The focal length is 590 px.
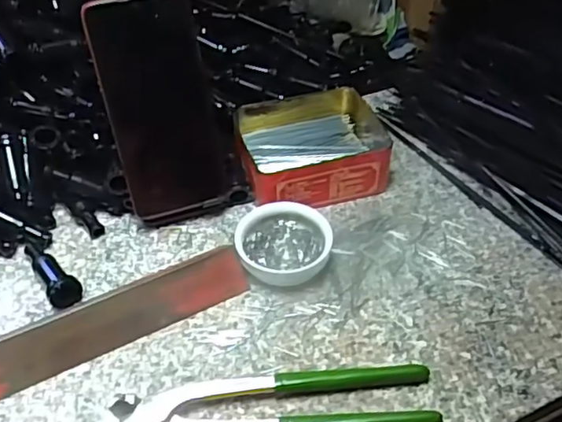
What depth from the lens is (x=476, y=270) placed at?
0.456 meters

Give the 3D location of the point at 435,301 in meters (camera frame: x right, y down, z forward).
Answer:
(0.113, 0.067, 0.435)

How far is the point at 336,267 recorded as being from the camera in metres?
0.459

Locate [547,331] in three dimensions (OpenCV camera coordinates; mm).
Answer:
(187, 84, 417)

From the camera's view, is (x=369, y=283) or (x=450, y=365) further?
(x=369, y=283)

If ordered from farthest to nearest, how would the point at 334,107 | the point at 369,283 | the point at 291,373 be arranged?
the point at 334,107
the point at 369,283
the point at 291,373

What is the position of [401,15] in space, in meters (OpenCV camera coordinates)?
(0.149, -0.242, 0.736)

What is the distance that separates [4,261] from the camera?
46.6 cm

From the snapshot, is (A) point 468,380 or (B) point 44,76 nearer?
(A) point 468,380

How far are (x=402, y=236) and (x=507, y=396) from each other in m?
0.148

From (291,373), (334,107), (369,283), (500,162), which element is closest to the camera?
(291,373)

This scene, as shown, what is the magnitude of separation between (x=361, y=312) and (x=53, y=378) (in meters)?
0.216

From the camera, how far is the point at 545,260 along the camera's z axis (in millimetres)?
462

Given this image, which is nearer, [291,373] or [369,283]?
[291,373]

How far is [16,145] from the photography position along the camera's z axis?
468 mm

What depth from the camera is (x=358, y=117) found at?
0.558m

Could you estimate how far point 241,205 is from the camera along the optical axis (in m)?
0.510

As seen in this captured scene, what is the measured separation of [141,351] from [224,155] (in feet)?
0.565

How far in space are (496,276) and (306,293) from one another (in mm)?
146

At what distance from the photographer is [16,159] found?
46.4 centimetres

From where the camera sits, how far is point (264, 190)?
477 millimetres

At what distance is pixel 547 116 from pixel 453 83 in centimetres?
10.7

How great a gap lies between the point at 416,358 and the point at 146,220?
0.243 meters
